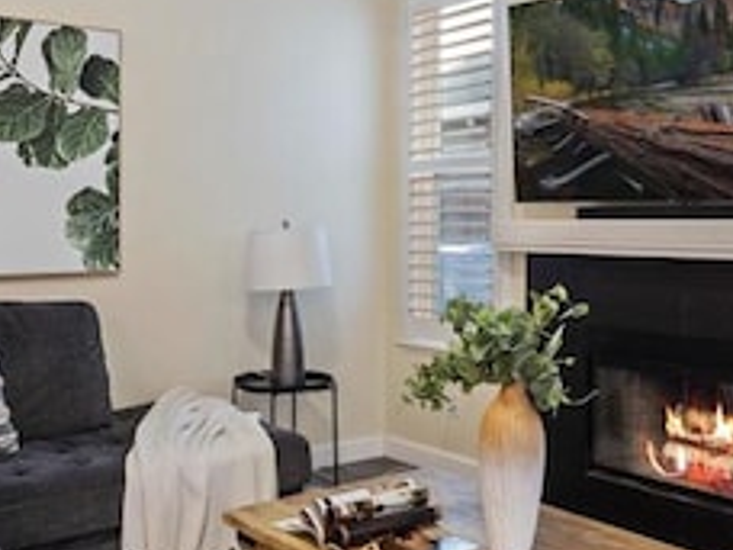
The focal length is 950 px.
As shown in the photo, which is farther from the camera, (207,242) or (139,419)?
(207,242)

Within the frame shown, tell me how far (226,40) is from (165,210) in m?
0.82

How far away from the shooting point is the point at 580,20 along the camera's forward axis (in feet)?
11.9

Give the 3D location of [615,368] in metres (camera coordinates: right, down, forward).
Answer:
(0.96, 0.35, 3.71)

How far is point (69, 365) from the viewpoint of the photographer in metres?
3.38

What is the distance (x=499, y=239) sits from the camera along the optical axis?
4023mm

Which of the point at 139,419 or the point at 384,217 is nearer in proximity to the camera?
the point at 139,419

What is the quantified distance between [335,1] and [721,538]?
2.90 meters

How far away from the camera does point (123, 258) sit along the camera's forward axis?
12.9 ft

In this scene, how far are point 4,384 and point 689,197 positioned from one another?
2467 millimetres

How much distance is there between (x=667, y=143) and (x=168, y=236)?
206cm

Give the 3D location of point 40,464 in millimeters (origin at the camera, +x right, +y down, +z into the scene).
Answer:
(-1001, 575, 2934)

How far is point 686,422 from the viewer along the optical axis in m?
3.53

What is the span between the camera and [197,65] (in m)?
4.11

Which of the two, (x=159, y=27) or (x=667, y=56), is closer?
(x=667, y=56)

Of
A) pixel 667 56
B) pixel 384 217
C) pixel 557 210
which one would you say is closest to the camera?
pixel 667 56

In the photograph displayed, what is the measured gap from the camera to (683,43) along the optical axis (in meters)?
3.30

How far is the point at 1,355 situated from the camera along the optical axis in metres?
3.27

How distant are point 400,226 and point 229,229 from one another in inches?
37.2

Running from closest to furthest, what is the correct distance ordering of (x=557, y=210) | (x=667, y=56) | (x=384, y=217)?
(x=667, y=56) < (x=557, y=210) < (x=384, y=217)

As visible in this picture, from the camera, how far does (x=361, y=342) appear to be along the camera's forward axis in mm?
4742

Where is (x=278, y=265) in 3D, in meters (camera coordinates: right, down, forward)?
(-0.38, -0.05, 4.02)

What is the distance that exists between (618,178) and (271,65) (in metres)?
1.70
